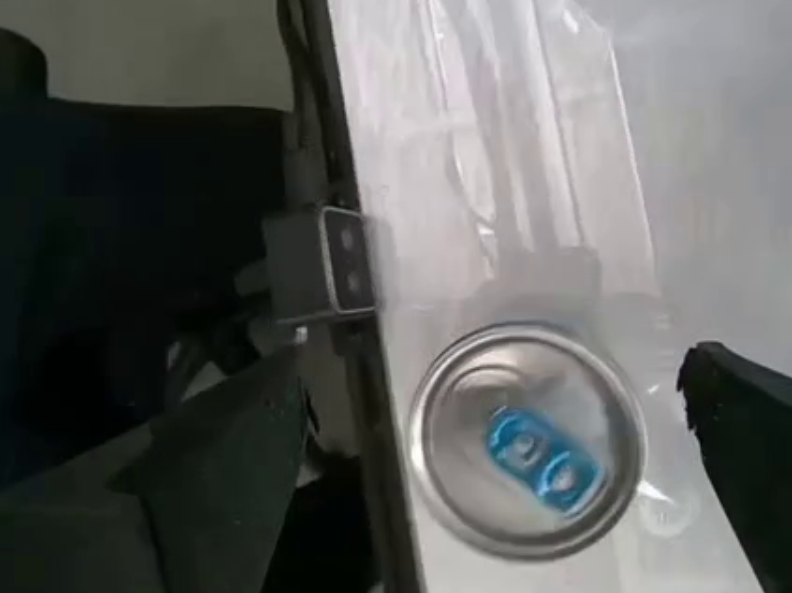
If a cursor moved straight across the picture from left to right, would it pass the lone blue-tabbed can located at 527,440 before the dark frame rail located at 322,96?
[A] no
[B] yes
Answer: A
Suppose the robot spins its wrist half a turn around the camera's viewing axis. Would the lone blue-tabbed can located at 527,440 then appear left or right of the dark frame rail located at 322,96?
[A] left
[B] right
Answer: A
Scanning the photo bottom row first and moving up, which gets encountered earlier, the dark frame rail located at 322,96 or the lone blue-tabbed can located at 527,440?
[A] the dark frame rail
[B] the lone blue-tabbed can
Answer: B
